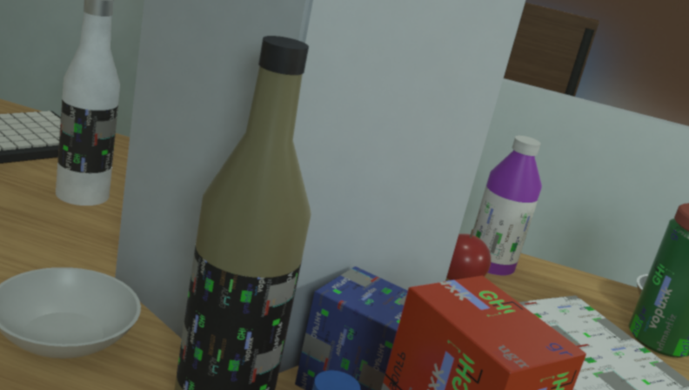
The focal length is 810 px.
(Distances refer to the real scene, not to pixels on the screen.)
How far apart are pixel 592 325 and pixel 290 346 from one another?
0.324 meters

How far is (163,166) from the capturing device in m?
0.698

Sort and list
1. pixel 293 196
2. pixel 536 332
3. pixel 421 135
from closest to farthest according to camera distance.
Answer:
1. pixel 536 332
2. pixel 293 196
3. pixel 421 135

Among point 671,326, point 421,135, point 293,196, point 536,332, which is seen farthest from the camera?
point 671,326

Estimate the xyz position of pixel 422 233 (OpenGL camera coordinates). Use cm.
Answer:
(7.4, -3.7, -77.2)

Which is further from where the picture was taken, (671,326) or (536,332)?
(671,326)

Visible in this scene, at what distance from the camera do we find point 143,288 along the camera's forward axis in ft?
2.463

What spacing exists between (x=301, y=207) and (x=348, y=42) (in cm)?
13.3

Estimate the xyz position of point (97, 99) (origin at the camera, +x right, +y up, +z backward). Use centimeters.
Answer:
(-26.6, 10.3, -86.9)

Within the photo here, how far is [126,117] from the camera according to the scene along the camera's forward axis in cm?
149.8

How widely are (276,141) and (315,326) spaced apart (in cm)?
19.8

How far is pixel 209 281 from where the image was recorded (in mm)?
547

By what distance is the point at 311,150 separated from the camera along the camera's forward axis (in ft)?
2.002

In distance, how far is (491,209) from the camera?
3.104 ft

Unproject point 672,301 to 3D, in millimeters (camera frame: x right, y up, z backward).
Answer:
(341, -111, -845)

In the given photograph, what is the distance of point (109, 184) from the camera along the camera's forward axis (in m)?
0.933

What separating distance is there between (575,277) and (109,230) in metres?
0.563

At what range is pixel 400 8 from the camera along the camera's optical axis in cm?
61.5

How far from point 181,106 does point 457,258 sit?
375 millimetres

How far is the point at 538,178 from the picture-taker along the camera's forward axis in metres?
0.940

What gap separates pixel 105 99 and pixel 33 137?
0.659 ft
